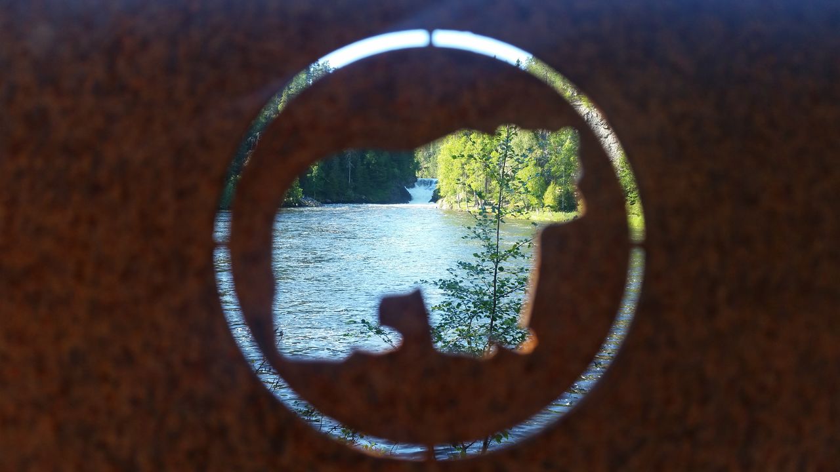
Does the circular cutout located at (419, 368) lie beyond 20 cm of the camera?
Yes
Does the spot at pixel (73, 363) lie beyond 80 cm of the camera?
No
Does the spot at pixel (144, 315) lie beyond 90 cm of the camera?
No
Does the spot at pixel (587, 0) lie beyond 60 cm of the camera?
No
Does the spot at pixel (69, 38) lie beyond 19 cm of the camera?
Yes
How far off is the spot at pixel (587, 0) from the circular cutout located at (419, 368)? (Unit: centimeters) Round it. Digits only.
19
